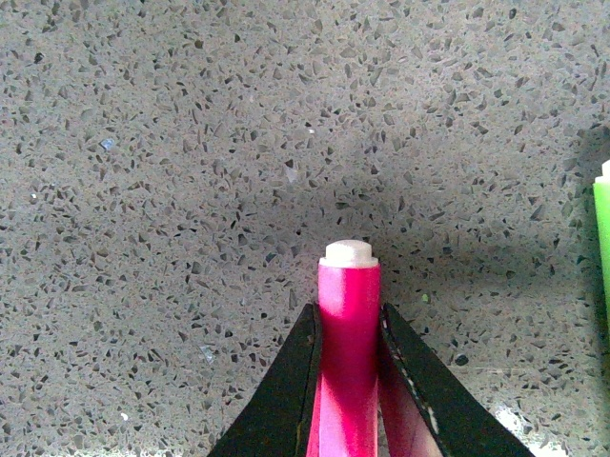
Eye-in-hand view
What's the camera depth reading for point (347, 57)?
10.1 cm

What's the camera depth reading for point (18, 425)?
11.3 cm

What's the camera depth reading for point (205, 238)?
10.6 cm

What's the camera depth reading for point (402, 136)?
10.1 cm

